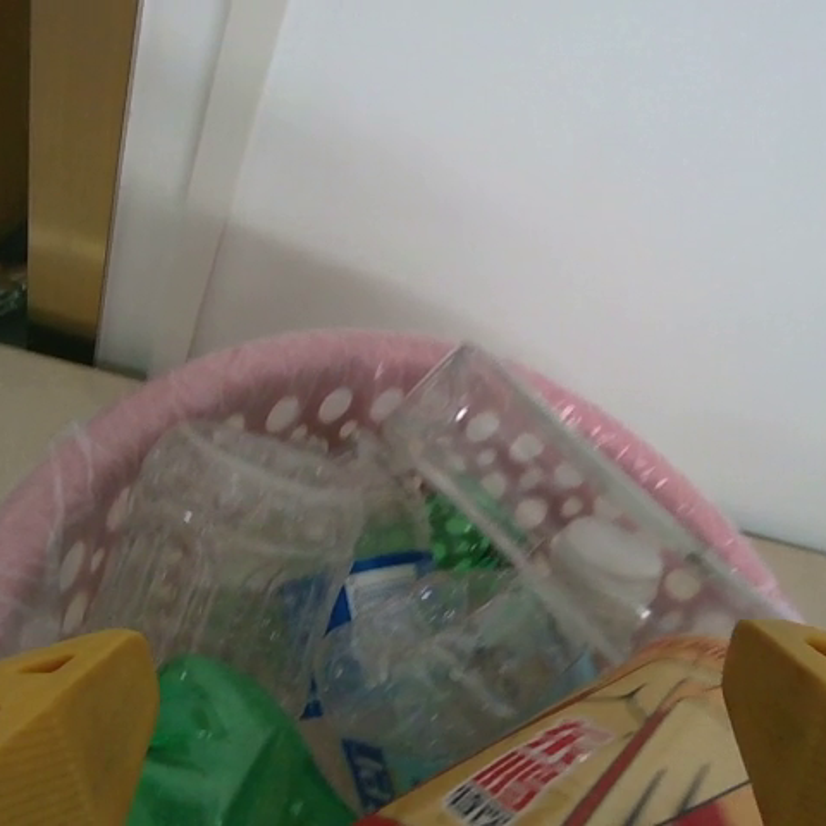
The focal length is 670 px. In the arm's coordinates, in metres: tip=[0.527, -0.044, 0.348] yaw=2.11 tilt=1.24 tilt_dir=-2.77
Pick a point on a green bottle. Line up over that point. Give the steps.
Green bottle: at (226, 761)
Spot straight below the gripper: (310, 756)
Gap right in the picture ≈ -0.018 m
Gap up in the picture ≈ -0.007 m
Picture right, in the arm's axes = (cos(yaw), sin(yaw)) = (cos(2.11), sin(2.11)) = (-0.513, 0.858)
Picture up, in the arm's axes = (-sin(yaw), cos(yaw)) = (-0.858, -0.513)
Move = gap right · picture right + gap up · picture up = -0.018 · (-0.513, 0.858) + (-0.007) · (-0.858, -0.513) = (0.015, -0.012) m
Target = tip + move = (0.527, -0.044) + (0.015, -0.012) = (0.542, -0.056) m
Distance to move = √(0.015² + (-0.012)²) = 0.019 m
Already lined up (within 0.02 m)? 0.019 < 0.02, so yes
